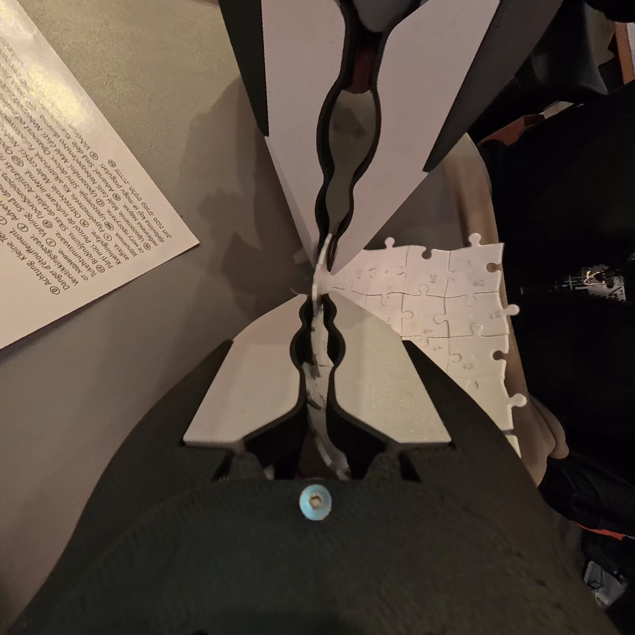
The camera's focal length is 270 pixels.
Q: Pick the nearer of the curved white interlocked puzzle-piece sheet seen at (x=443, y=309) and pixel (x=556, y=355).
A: The curved white interlocked puzzle-piece sheet seen at (x=443, y=309).
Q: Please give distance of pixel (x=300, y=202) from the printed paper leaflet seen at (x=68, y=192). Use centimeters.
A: Approx. 8.7 cm.
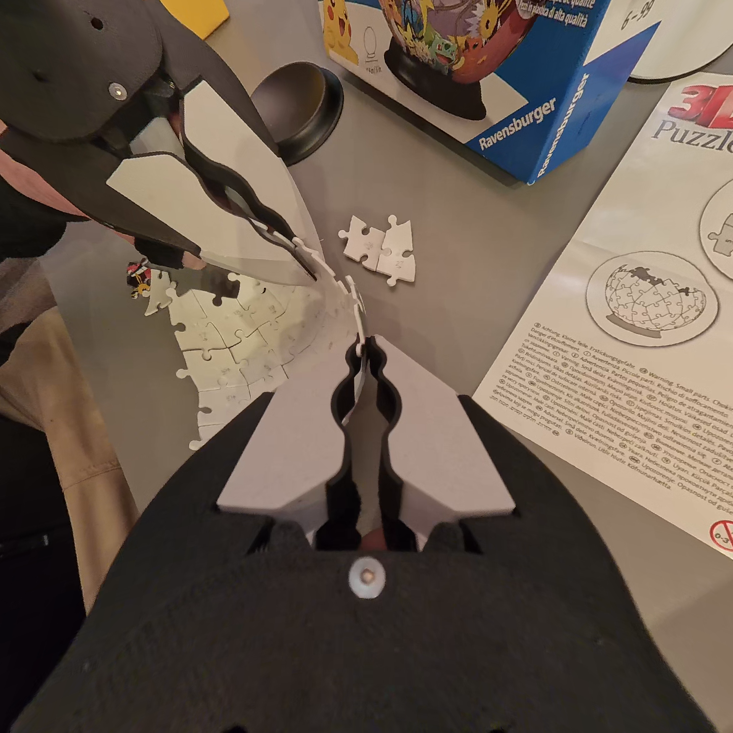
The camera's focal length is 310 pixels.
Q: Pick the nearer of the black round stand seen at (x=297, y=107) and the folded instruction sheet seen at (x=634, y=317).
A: The folded instruction sheet.
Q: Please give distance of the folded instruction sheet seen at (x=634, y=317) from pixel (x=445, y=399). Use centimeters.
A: Approx. 12.2 cm.
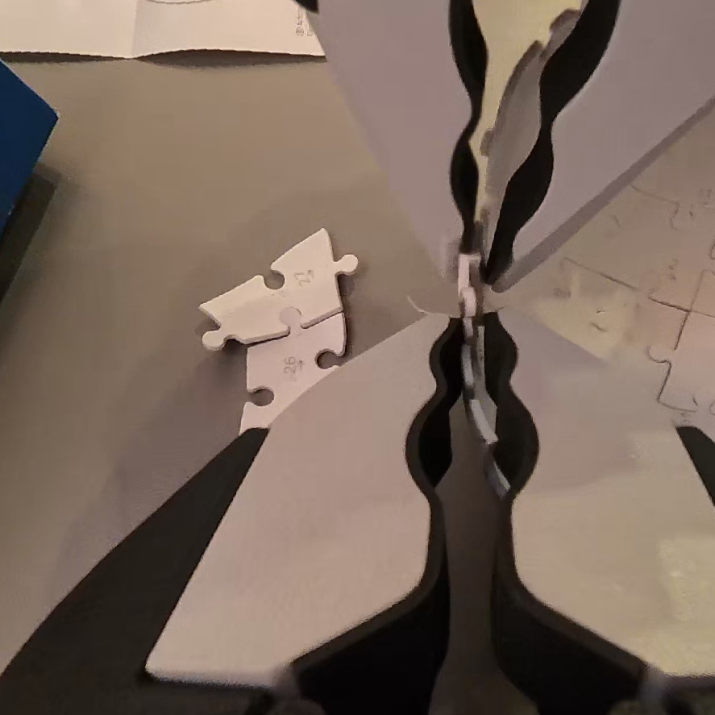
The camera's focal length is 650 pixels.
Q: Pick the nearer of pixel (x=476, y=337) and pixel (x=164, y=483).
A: Pixel (x=476, y=337).
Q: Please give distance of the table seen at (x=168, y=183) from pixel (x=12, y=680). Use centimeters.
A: Approx. 15.8 cm.
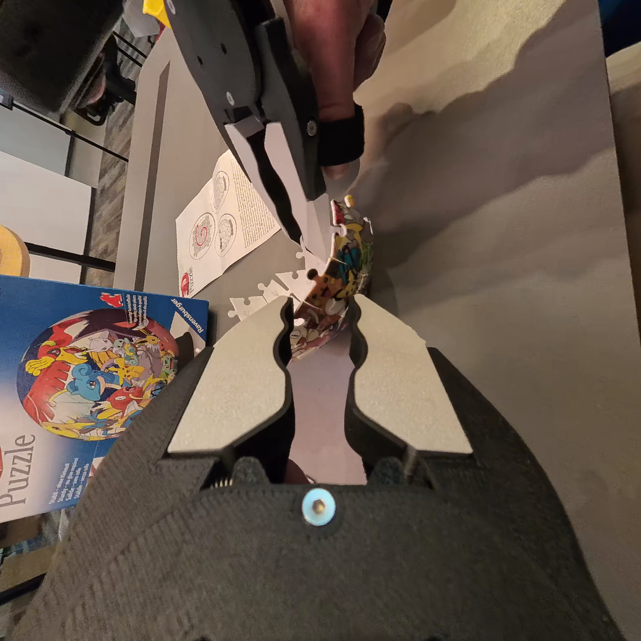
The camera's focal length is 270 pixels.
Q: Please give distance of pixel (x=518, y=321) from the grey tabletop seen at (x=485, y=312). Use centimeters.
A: Approx. 1.6 cm.
